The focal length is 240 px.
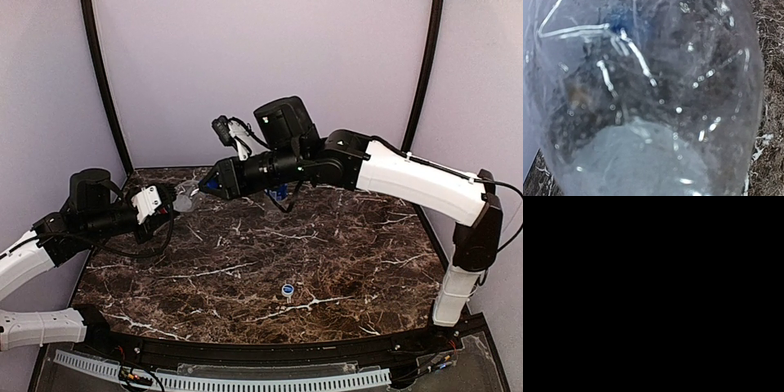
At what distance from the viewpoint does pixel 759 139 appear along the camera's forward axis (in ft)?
1.031

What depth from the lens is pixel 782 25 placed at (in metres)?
0.372

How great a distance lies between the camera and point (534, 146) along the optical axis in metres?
0.587

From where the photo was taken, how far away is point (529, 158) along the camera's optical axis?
57.6cm

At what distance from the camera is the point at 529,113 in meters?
0.565

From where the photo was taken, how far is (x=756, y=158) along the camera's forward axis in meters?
0.305

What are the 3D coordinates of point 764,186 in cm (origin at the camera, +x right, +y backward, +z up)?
(15.0, -28.2, -11.9)

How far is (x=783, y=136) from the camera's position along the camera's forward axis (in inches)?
11.69

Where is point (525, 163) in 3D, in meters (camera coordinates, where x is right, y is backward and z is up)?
(-0.345, -0.569, -0.186)

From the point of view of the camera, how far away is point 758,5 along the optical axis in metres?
0.420

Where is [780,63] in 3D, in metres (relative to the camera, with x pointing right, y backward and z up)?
(0.207, -0.346, 0.051)

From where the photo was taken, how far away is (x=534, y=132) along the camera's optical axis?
58.4 cm
